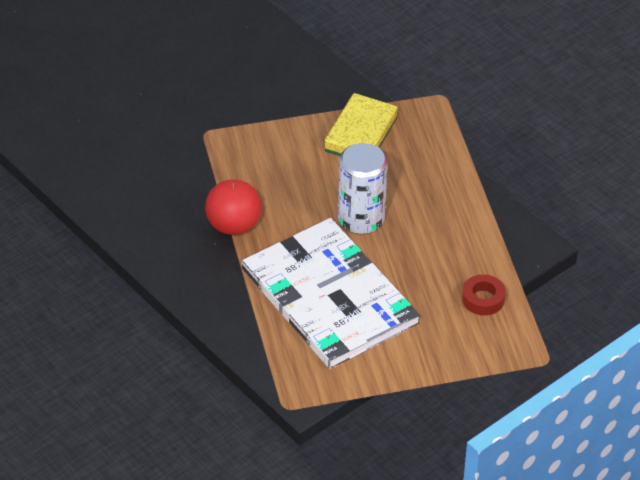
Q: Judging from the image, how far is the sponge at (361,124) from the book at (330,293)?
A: Around 0.32 metres
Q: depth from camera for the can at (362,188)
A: Around 3.34 metres
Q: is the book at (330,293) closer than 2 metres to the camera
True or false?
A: False
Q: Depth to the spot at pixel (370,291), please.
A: Around 3.32 metres
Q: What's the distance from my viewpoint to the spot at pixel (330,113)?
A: Around 3.58 metres
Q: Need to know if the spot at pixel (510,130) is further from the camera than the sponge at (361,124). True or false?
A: True
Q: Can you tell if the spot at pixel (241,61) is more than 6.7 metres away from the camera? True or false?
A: False
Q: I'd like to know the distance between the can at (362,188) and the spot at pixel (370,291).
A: Around 0.14 metres
